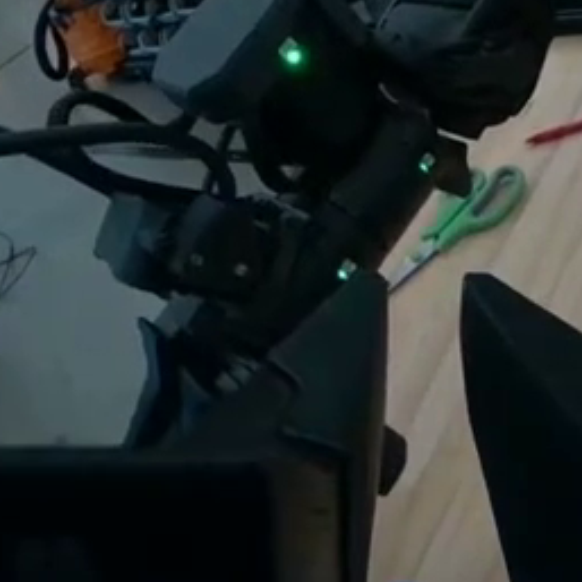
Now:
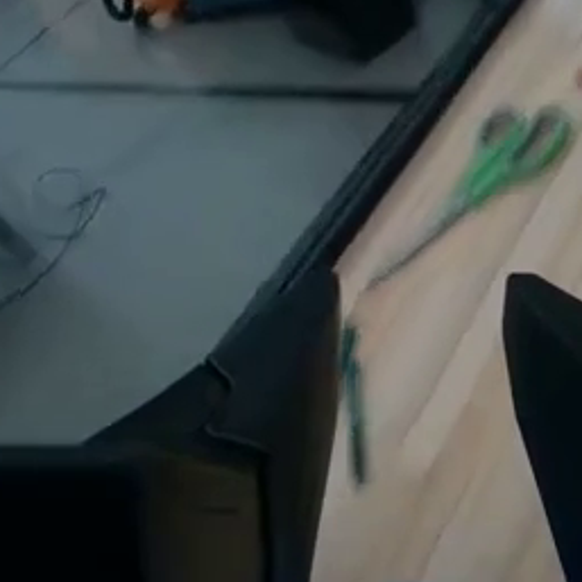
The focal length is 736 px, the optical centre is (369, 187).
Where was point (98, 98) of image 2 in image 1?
[27, 156]
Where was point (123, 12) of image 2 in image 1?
[57, 71]
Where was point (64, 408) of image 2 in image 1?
out of view
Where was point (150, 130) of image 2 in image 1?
[82, 189]
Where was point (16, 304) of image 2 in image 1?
out of view
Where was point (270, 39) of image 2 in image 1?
hidden
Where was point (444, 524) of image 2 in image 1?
[433, 534]
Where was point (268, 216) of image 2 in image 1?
hidden
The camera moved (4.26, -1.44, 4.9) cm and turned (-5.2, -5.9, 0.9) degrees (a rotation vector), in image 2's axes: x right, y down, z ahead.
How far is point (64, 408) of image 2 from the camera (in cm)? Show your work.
Same point in image 1: out of view, so can't triangulate
Depth: about 193.5 cm
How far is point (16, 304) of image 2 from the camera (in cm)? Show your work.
Same point in image 1: out of view, so can't triangulate
Depth: about 242.6 cm
